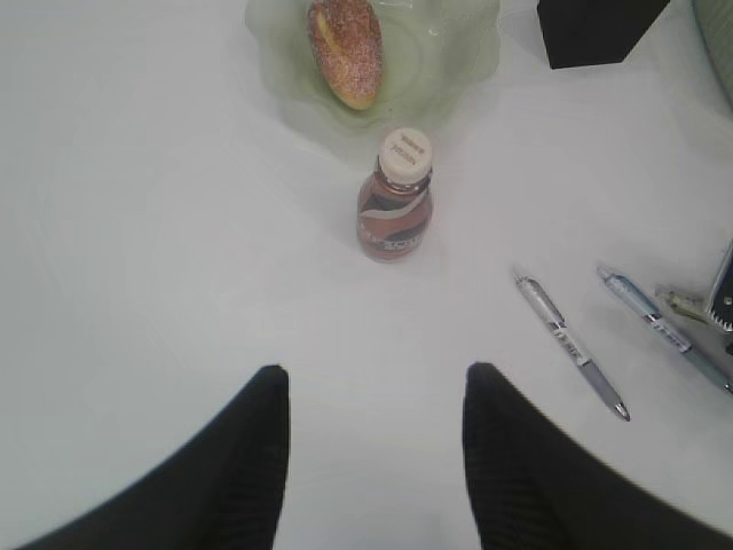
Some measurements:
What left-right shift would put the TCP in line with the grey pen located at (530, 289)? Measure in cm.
right: 13.3
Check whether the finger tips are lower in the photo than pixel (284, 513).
no
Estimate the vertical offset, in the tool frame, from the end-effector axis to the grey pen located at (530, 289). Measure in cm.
down: 12.3
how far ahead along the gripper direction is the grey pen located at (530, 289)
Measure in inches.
13.1
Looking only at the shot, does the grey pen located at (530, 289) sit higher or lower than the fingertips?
higher
